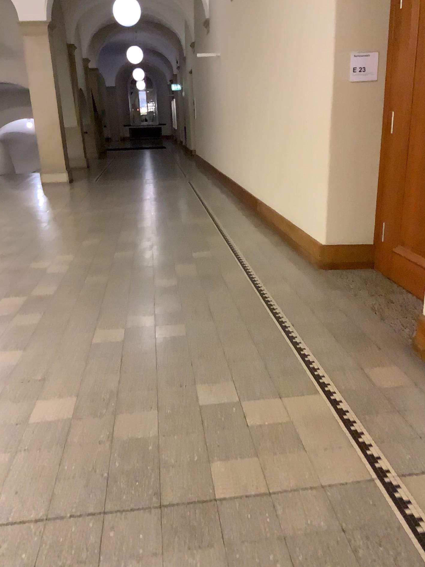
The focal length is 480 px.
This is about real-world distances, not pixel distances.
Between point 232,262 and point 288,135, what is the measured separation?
150 cm

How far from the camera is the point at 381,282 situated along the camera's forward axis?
3872 mm

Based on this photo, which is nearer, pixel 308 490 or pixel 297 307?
pixel 308 490

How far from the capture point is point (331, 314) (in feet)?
10.9

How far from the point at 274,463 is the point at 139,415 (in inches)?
27.1

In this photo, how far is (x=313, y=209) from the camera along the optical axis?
14.3ft

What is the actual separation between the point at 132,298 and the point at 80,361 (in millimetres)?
1033

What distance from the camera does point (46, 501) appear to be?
5.81 ft

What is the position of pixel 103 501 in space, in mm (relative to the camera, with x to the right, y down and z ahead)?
(-399, 795, 1761)

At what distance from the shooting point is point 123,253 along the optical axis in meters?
4.93

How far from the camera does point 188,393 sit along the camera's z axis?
2.45 meters

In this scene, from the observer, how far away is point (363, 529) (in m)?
1.61

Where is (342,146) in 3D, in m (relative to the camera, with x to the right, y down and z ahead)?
(1.07, -1.12, 3.93)

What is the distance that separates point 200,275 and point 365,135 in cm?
179

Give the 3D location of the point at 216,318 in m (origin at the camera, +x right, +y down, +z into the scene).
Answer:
(0.03, 0.24, 3.35)

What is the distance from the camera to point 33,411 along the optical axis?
232 cm

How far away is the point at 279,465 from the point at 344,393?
64 centimetres

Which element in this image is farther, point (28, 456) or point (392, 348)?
point (392, 348)

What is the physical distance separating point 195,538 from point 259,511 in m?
0.24

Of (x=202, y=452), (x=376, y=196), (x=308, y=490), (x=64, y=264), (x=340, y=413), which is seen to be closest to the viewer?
(x=308, y=490)

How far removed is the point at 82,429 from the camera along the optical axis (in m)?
2.17

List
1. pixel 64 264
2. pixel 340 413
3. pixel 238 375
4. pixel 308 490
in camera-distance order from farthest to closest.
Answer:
pixel 64 264 > pixel 238 375 > pixel 340 413 > pixel 308 490

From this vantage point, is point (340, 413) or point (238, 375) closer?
point (340, 413)
